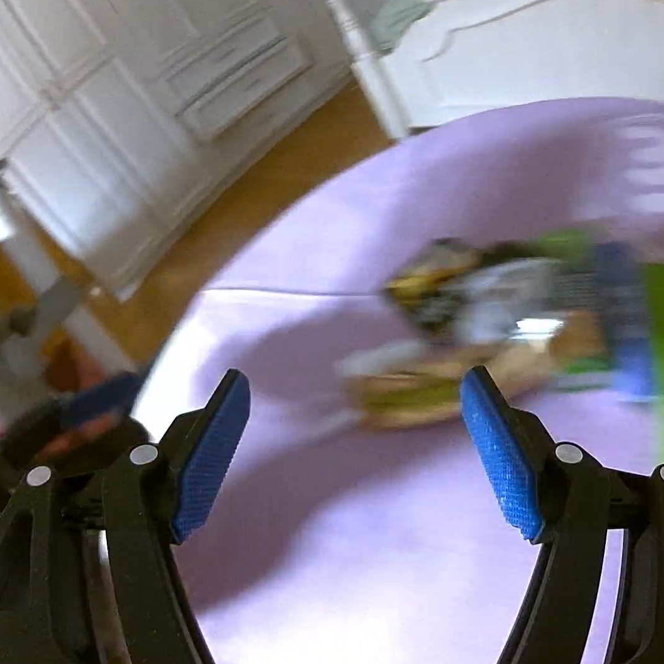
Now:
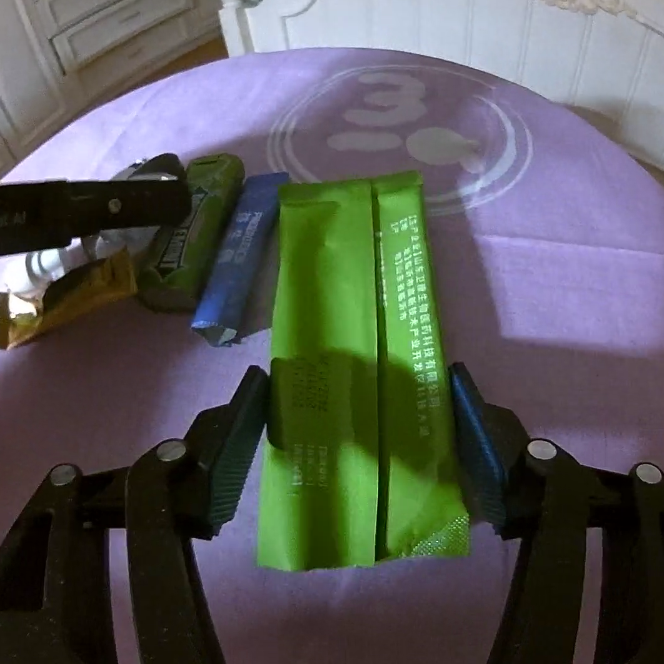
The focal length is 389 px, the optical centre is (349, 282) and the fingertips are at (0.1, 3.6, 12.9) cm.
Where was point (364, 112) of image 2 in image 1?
[643, 172]
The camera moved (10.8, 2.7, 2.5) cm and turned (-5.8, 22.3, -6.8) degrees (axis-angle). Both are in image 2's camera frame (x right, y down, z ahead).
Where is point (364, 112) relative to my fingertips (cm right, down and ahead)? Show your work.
In image 1: (643, 172)
Lens distortion: too large to triangulate
Depth ≈ 22.1 cm
Right of the camera ≈ 0.9 cm
Down from the camera ≈ -10.3 cm
From the fingertips = (right, down, depth) − fingertips = (0.9, -10.3, 22.1) − (0.1, 3.6, 12.9) = (0.8, -13.9, 9.2) cm
Between the fingers? no
